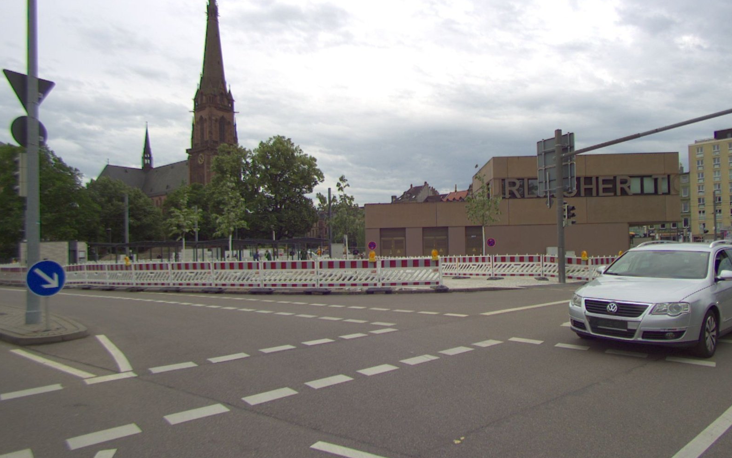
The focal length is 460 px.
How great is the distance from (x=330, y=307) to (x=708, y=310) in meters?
7.82

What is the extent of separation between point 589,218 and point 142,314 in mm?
29178

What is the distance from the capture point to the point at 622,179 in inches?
1227

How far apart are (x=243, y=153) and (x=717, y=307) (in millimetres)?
79765

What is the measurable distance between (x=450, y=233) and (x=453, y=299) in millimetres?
19716

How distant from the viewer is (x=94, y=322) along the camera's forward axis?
373 inches

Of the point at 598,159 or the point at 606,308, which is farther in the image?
the point at 598,159

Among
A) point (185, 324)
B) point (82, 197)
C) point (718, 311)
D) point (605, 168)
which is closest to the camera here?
point (718, 311)

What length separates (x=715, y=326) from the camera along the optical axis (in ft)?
19.1

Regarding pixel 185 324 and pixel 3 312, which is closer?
pixel 185 324

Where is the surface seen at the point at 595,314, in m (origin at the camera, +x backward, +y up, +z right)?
(-6.03, -1.10, 3.08)

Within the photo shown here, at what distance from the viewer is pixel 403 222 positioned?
32.1m

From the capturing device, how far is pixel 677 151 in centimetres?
3089

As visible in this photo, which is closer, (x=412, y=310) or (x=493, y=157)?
(x=412, y=310)

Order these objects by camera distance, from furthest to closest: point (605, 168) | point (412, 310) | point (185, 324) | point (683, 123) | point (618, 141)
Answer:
point (605, 168)
point (618, 141)
point (683, 123)
point (412, 310)
point (185, 324)

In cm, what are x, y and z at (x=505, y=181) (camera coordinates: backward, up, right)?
(-3181, 321, 976)

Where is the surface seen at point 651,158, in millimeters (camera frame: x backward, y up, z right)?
(-31010, 4670, 19680)

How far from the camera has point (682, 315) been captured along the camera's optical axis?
17.6 feet

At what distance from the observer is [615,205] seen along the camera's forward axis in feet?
102

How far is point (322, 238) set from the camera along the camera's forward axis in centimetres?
3878

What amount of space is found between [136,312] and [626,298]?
10.3m

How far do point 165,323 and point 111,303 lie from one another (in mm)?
5729

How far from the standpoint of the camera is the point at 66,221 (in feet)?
258
